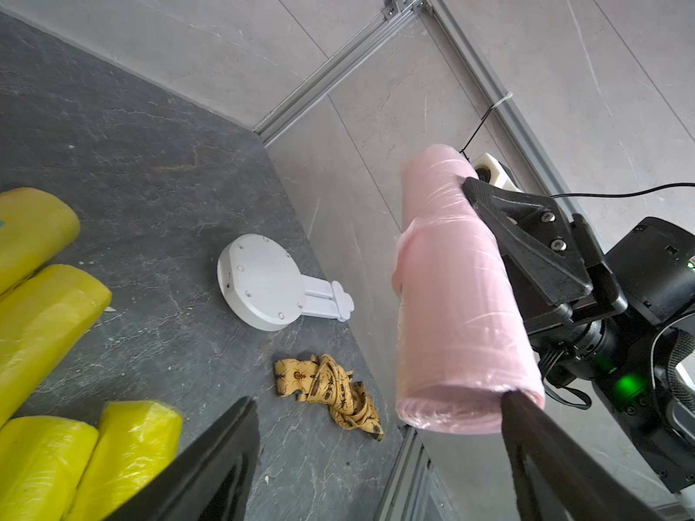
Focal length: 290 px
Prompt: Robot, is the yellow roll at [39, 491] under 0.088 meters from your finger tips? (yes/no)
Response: no

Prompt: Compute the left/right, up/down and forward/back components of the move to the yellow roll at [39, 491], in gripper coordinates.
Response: 0.190 meters to the left, 0.098 meters down, 0.026 meters forward

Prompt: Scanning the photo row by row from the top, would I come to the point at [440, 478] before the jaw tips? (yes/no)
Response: no

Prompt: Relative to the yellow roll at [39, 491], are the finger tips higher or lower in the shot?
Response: higher

